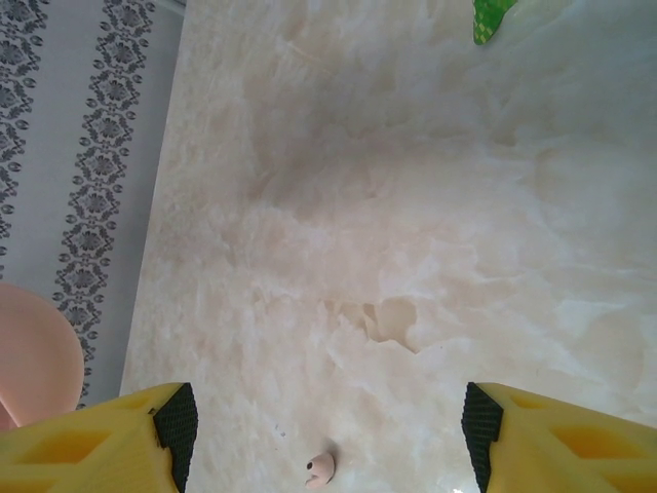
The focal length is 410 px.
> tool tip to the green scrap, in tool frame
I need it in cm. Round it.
8 cm right / 9 cm up / 15 cm forward.
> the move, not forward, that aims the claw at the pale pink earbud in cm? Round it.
0 cm left / 14 cm down.
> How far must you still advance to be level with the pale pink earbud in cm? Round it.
9 cm.
